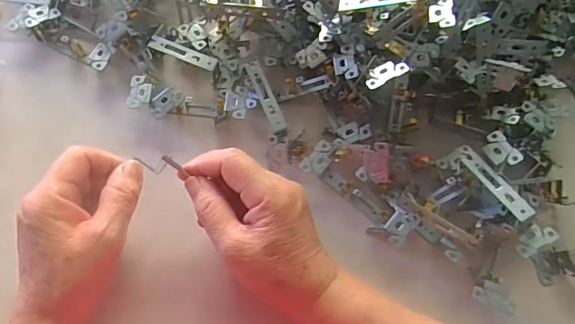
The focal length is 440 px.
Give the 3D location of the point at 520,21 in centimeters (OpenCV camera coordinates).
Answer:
(22.0, -13.4, 43.2)

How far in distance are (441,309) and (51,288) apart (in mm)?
290

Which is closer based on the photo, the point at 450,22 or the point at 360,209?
the point at 450,22

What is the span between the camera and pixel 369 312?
0.305 metres

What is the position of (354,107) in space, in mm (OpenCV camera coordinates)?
(61, -50, 411)

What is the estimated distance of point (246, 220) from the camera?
1.025ft

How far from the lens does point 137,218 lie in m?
0.370

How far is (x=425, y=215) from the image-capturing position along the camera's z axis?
14.40 inches

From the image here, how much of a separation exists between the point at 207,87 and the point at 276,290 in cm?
21.1

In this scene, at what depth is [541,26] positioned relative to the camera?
0.425 m

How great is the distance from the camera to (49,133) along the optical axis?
39.3cm

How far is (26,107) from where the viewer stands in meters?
0.401

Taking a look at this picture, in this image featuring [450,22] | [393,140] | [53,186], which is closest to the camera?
[53,186]

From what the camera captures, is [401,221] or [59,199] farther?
[401,221]

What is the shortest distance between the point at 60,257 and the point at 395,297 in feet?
0.830

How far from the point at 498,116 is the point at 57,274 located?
37.3 centimetres

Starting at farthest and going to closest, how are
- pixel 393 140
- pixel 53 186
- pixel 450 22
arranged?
1. pixel 393 140
2. pixel 450 22
3. pixel 53 186

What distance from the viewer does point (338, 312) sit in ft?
0.995

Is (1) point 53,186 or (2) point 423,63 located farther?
(2) point 423,63

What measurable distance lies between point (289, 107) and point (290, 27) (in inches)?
2.88

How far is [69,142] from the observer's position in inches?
15.44

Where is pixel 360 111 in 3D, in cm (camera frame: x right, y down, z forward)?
(6.6, -4.7, 41.1)

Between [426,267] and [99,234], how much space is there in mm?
259
